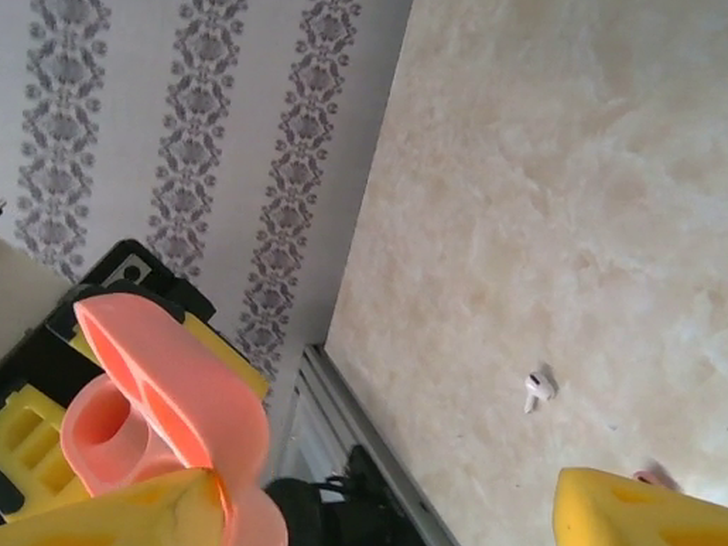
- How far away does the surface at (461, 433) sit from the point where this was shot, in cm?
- 47.6 cm
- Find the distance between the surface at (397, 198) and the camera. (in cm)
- 62.3 cm
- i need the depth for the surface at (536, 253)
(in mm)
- 417 mm
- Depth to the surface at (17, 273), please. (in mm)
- 186 mm
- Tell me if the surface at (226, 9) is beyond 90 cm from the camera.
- nope
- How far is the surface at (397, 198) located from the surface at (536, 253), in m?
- 0.236 m
